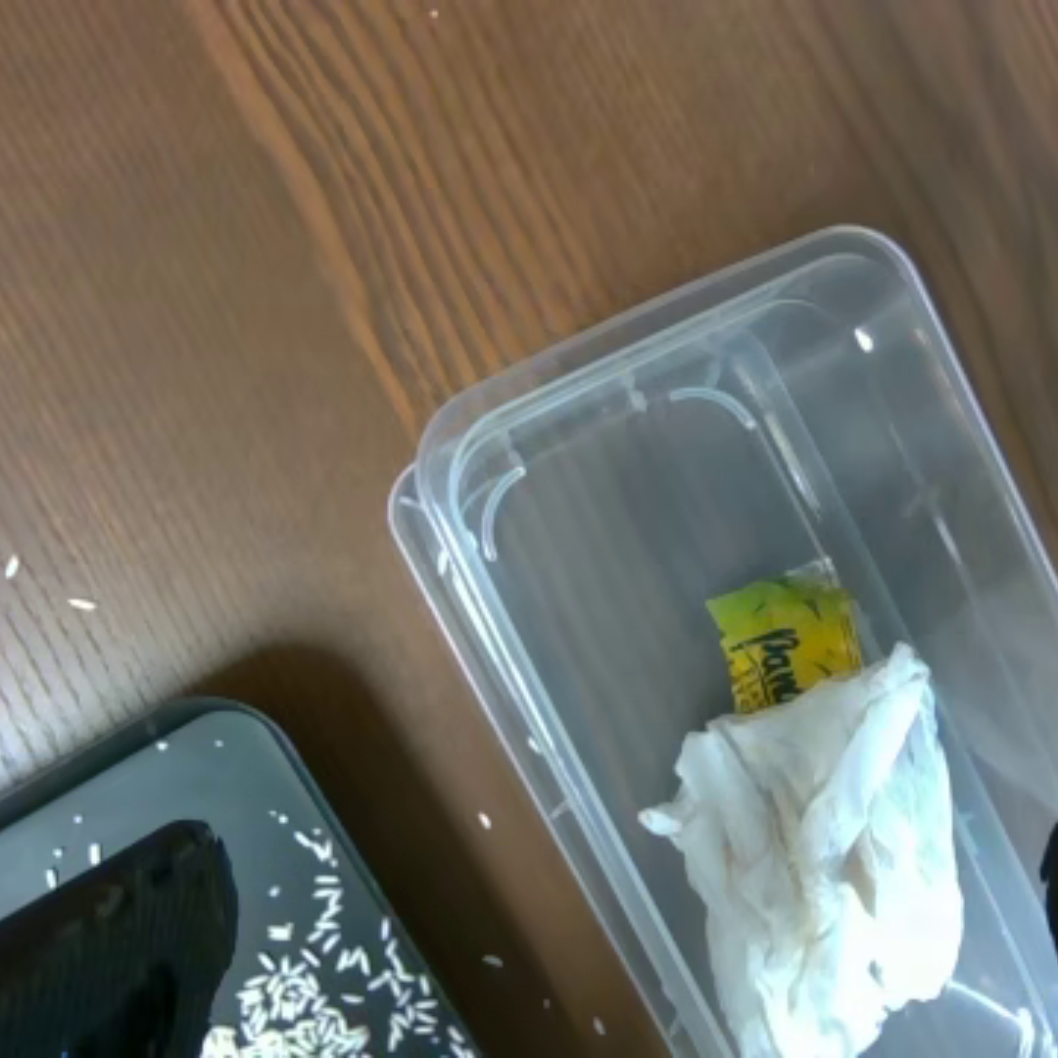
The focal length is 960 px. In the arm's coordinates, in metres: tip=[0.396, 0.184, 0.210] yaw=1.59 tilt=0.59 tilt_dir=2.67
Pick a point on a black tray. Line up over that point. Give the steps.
Black tray: pixel (10, 859)
Spot straight below the gripper: (418, 673)
Offset right in the image ≈ -0.113 m
Offset up in the image ≈ -0.051 m
Image right, in the arm's axes = (cos(yaw), sin(yaw)) = (cos(1.59), sin(1.59)) = (-0.019, 1.000)
Image up, in the arm's axes = (-sin(yaw), cos(yaw)) = (-1.000, -0.019)
Move = offset right × image right + offset up × image up = -0.113 × (-0.019, 1.000) + (-0.051) × (-1.000, -0.019) = (0.053, -0.112) m
Target = tip + move = (0.396, 0.184) + (0.053, -0.112) = (0.449, 0.072) m
Length of the move = √(0.053² + (-0.112)²) = 0.124 m
Lined up before moving (within 0.02 m)? 0.124 ≥ 0.02, so no
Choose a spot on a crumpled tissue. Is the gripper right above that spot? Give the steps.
Crumpled tissue: pixel (833, 839)
Spot straight below the gripper: (418, 673)
Offset right in the image ≈ 0.125 m
Offset up in the image ≈ -0.050 m
Image right, in the arm's axes = (cos(yaw), sin(yaw)) = (cos(1.59), sin(1.59)) = (-0.019, 1.000)
Image up, in the arm's axes = (-sin(yaw), cos(yaw)) = (-1.000, -0.019)
Move = offset right × image right + offset up × image up = 0.125 × (-0.019, 1.000) + (-0.050) × (-1.000, -0.019) = (0.048, 0.126) m
Target = tip + move = (0.396, 0.184) + (0.048, 0.126) = (0.444, 0.310) m
Length of the move = √(0.048² + 0.126²) = 0.135 m
Lined up (within 0.02 m)? 0.135 ≥ 0.02, so no
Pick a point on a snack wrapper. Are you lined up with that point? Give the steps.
Snack wrapper: pixel (780, 645)
Spot straight below the gripper: (418, 673)
Offset right in the image ≈ 0.113 m
Offset up in the image ≈ 0.009 m
Image right, in the arm's axes = (cos(yaw), sin(yaw)) = (cos(1.59), sin(1.59)) = (-0.019, 1.000)
Image up, in the arm's axes = (-sin(yaw), cos(yaw)) = (-1.000, -0.019)
Move = offset right × image right + offset up × image up = 0.113 × (-0.019, 1.000) + 0.009 × (-1.000, -0.019) = (-0.011, 0.113) m
Target = tip + move = (0.396, 0.184) + (-0.011, 0.113) = (0.385, 0.297) m
Length of the move = √((-0.011)² + 0.113²) = 0.114 m
Lined up (within 0.02 m)? 0.114 ≥ 0.02, so no
